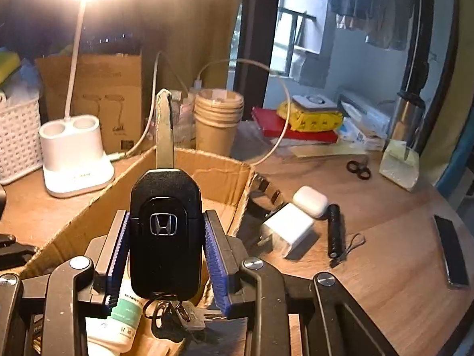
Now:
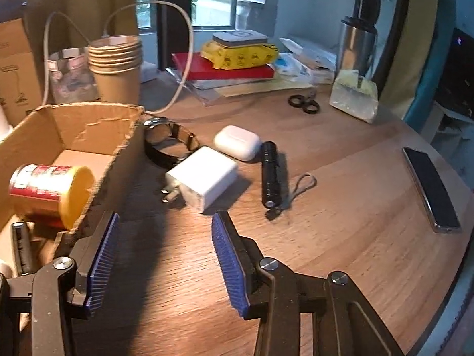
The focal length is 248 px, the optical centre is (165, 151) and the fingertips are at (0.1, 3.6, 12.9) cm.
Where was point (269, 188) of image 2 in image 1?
[334, 242]
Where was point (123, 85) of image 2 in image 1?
[224, 137]
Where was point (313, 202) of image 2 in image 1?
[362, 256]
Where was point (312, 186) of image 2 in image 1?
[362, 243]
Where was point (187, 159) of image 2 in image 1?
[277, 213]
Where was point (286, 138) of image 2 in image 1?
[344, 201]
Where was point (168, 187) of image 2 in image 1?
[263, 234]
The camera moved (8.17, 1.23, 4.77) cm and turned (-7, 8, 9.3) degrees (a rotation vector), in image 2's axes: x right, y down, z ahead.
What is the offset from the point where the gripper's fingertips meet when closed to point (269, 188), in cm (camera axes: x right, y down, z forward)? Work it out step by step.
In image 1: (334, 242)
Lens distortion: too large to triangulate
Depth by eye ≈ 22.3 cm
Right of the camera ≈ 10.0 cm
Down from the camera ≈ 3.6 cm
Offset = (right, down, depth) - fingertips = (10.0, 3.6, 22.3) - (0.1, 3.6, 12.9) = (9.9, 0.0, 9.4) cm
Would the fingertips close on that exact spot? no
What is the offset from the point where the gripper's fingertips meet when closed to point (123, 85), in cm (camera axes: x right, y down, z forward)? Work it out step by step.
In image 1: (224, 137)
Lens distortion: small
With the camera's turn undone = (224, 137) rotated by (7, -8, -9.3) degrees = (184, 100)
Disparity in x = 184 - 123 = 61 px
Pixels from centre = 184 - 165 = 19 px
Depth = (focal length * move right - pixels from centre * move ahead) / disparity = (248 * 8.17 - 19 * 4.77) / 61 = (2026.16 - 90.63) / 61 = 1935.53 / 61 = 31.7 cm
Right of the camera ≈ -5.6 cm
Down from the camera ≈ -8.7 cm
Offset = (right, down, depth) - fingertips = (-5.6, -8.7, 31.7) - (0.1, 3.6, 12.9) = (-5.7, -12.3, 18.8) cm
Would the fingertips close on that exact spot? no
